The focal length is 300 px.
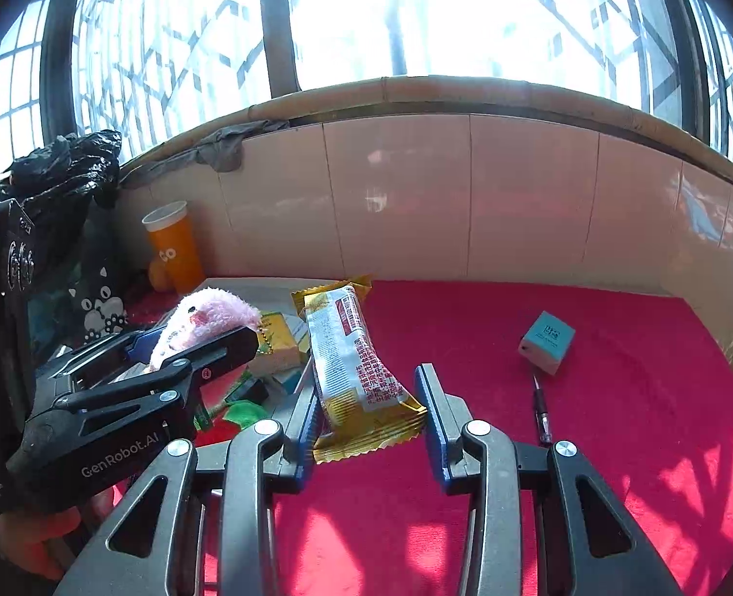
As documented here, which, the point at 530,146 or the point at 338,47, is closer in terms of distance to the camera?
the point at 530,146

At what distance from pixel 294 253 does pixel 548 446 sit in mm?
447

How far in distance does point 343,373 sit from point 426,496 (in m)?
0.183

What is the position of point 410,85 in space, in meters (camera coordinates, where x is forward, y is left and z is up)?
(0.336, -0.060, 0.294)

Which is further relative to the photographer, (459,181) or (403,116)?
(459,181)

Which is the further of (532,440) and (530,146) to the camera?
(530,146)

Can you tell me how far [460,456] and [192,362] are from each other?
0.374ft

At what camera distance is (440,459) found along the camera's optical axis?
0.070m

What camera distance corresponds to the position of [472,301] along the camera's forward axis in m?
0.404

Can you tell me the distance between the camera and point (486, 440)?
6.9cm

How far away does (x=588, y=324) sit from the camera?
32.3 cm

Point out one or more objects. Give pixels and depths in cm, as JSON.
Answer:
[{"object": "teal box", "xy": [546, 340], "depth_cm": 27.6}, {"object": "pen", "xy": [541, 411], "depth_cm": 23.7}, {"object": "red cloth", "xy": [592, 420], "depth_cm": 21.7}, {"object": "orange cup", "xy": [174, 246], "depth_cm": 42.4}]

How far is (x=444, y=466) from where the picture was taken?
0.221 feet

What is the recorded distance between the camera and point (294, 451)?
71 mm

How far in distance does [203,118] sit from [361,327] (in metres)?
0.750

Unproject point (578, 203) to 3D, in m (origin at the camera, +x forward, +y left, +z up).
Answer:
(0.338, -0.307, 0.138)

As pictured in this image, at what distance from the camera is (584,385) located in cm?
25.3

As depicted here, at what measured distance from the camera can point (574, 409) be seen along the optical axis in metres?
0.233
